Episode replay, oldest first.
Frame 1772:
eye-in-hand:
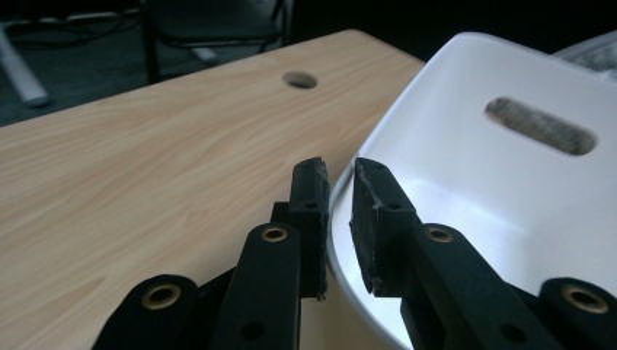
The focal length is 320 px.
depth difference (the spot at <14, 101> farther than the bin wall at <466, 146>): 914 millimetres
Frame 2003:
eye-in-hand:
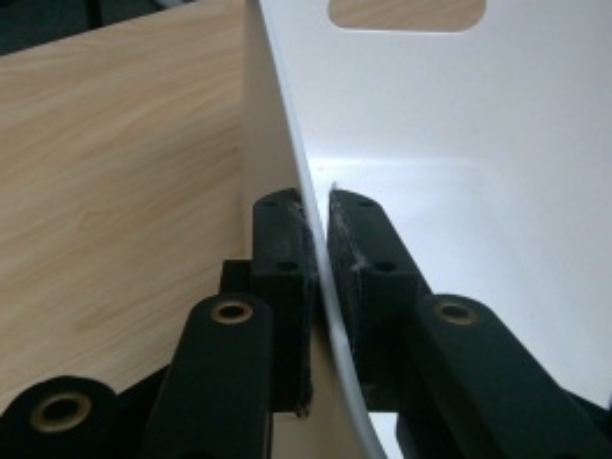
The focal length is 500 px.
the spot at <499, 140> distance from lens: 306 millimetres
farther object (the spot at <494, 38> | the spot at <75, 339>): the spot at <494, 38>
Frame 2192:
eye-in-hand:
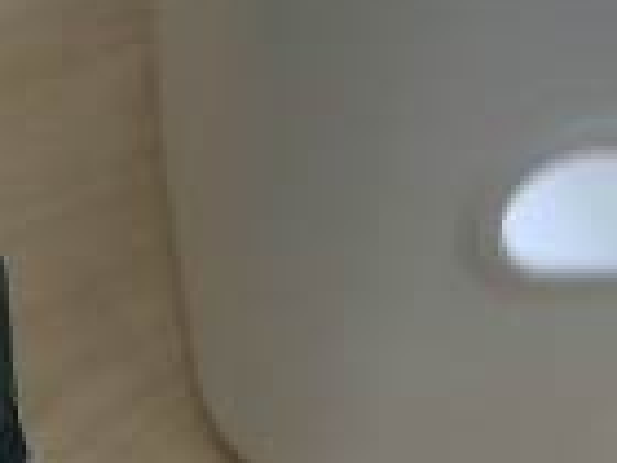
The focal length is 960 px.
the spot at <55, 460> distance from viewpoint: 228 millimetres
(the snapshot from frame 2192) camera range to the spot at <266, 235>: 179 millimetres
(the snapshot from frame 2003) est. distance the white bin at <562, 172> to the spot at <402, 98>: 93 millimetres
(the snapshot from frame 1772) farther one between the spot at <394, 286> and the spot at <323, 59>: the spot at <323, 59>
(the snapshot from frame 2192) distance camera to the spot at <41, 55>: 365 millimetres
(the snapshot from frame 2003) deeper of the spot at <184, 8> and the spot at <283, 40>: the spot at <184, 8>
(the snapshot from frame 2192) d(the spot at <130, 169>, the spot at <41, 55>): 79 millimetres
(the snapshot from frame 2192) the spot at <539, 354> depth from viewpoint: 192 millimetres
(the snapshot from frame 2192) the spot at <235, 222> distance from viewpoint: 186 millimetres
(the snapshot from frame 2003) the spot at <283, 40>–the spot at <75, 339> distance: 181 millimetres
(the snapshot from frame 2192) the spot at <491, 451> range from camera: 214 millimetres
